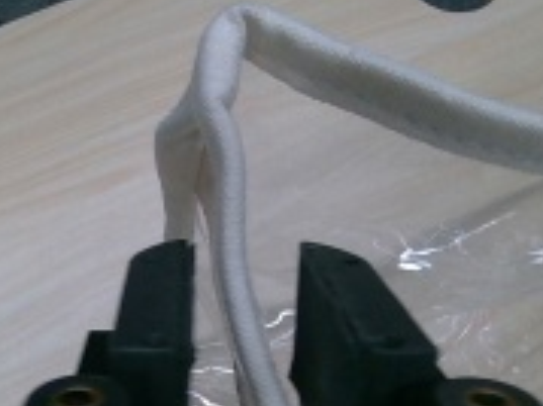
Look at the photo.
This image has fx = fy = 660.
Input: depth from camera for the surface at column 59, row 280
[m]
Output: 0.288 m.
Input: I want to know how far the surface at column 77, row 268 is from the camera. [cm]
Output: 29.2 cm.
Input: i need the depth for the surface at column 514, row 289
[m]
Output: 0.307 m.
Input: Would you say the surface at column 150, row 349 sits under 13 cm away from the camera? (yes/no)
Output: Yes.
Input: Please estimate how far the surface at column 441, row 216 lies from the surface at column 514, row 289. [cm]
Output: 4.6 cm.
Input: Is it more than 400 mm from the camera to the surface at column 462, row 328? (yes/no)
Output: No.
